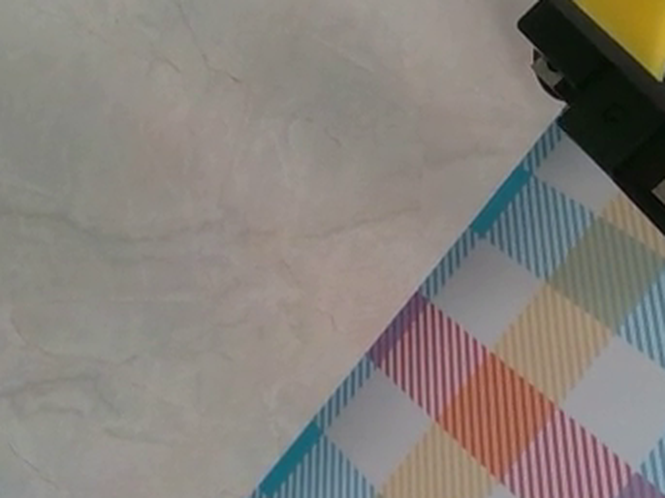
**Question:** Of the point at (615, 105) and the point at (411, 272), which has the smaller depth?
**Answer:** The point at (615, 105)

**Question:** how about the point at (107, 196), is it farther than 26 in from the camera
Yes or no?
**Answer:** No

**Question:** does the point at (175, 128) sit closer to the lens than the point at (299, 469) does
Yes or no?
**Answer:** Yes

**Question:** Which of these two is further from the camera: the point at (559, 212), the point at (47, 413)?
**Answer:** The point at (559, 212)

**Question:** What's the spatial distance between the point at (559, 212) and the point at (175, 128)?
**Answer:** 17.6 in

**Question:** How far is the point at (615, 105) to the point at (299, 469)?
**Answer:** 27.2 in

